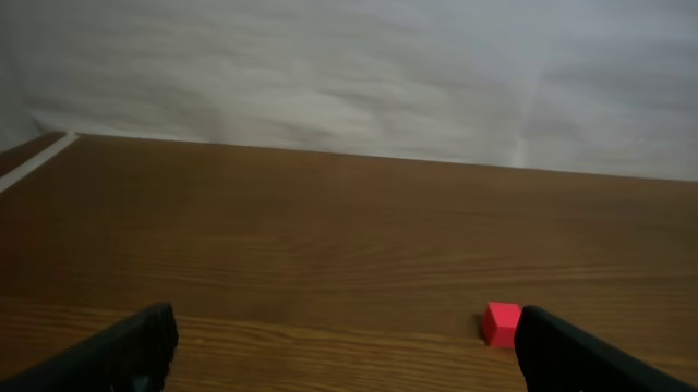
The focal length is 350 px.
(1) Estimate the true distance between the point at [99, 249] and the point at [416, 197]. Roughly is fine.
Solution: around 41 cm
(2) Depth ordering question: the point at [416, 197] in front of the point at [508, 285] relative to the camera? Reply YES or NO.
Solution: NO
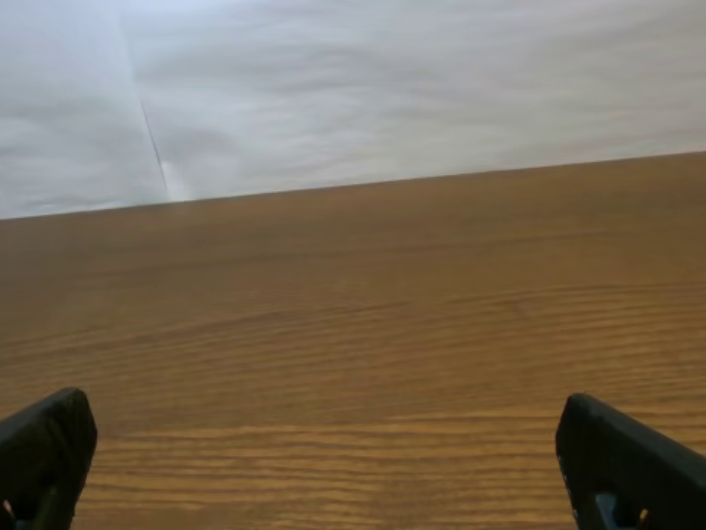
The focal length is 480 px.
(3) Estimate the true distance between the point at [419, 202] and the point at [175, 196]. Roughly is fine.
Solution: around 33 cm
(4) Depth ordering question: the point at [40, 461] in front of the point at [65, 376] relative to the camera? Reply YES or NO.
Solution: YES
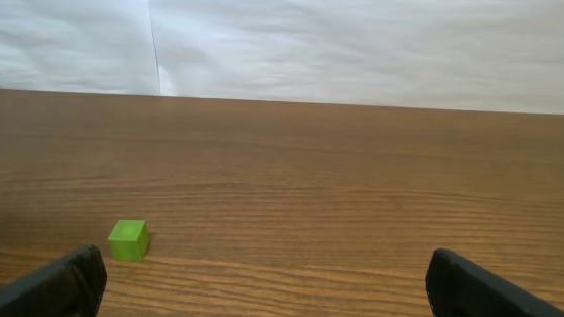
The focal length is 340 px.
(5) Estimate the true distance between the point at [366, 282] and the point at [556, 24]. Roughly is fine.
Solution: around 56 cm
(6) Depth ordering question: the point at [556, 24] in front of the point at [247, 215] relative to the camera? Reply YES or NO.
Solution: NO
